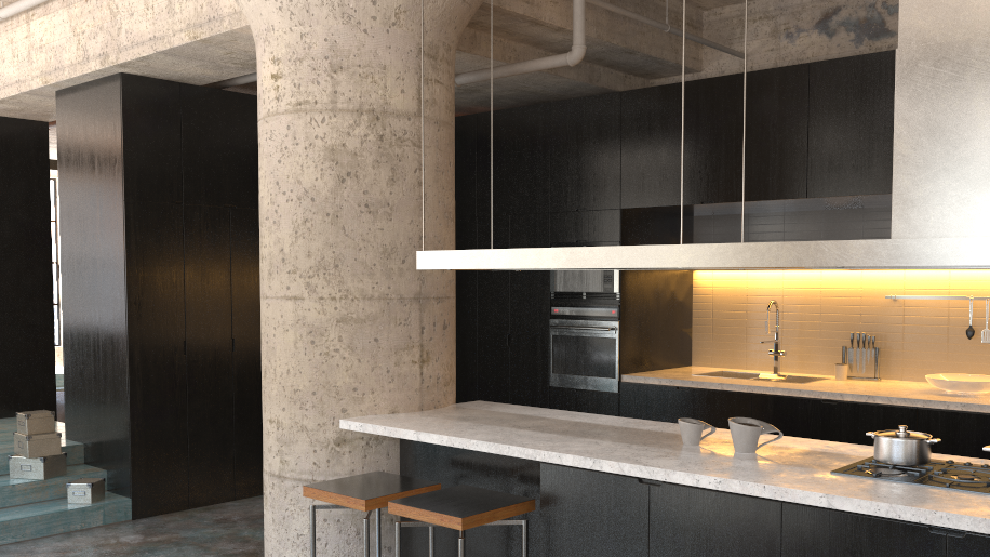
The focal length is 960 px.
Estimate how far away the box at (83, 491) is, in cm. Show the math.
Endpoints: (67, 491), (105, 491)
True size: about 26.0 cm
Size in the image = 105 - 67 = 38 px
Distance from the camera = focal length * true size / size in the image = 960 * 26.0 / 38 = 656.8 cm
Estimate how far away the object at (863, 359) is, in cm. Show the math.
Endpoints: (861, 332), (861, 379)
True size: about 33.0 cm
Size in the image = 379 - 332 = 47 px
Distance from the camera = focal length * true size / size in the image = 960 * 33.0 / 47 = 674.0 cm
